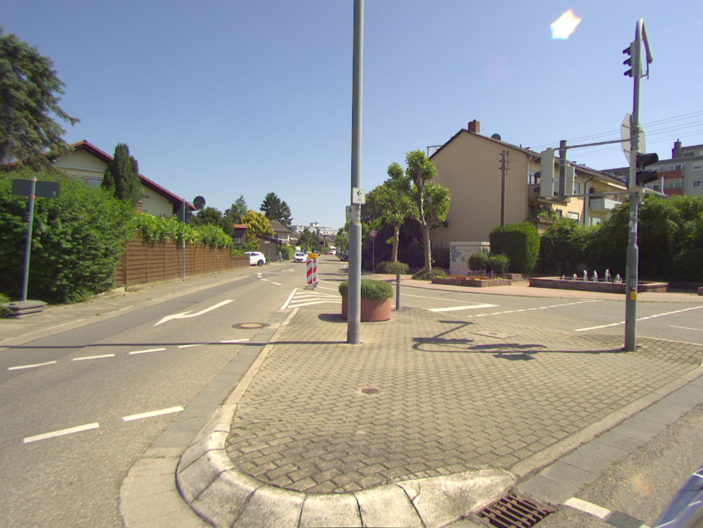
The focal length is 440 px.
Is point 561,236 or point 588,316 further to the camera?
point 561,236

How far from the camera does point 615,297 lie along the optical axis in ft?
58.4

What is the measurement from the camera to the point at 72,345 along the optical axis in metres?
7.18

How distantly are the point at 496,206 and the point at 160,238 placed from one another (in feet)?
88.8

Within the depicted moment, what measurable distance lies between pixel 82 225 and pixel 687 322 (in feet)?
51.2

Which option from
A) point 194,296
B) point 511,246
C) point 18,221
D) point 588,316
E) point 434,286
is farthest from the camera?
point 511,246

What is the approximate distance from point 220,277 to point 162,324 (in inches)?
640

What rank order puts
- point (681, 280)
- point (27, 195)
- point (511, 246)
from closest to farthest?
1. point (27, 195)
2. point (681, 280)
3. point (511, 246)

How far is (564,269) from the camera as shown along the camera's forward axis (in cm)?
3121

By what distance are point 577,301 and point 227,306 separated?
12247 millimetres

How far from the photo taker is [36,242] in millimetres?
10677

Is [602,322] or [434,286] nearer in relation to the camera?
[602,322]

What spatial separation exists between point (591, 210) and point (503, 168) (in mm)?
17506

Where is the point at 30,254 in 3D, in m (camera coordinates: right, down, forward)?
(-7.94, -0.21, 10.90)

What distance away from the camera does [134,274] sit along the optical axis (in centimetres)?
1591

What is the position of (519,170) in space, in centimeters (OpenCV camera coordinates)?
(1372, -733, 3535)

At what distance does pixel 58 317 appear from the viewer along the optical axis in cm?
979

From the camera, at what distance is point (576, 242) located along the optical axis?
29190 millimetres

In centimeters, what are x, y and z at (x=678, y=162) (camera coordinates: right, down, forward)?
(5394, -1609, 7102)

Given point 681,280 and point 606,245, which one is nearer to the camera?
point 681,280

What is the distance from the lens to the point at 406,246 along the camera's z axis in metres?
42.7

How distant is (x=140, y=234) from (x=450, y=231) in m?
29.0

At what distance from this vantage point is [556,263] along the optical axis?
31164 millimetres
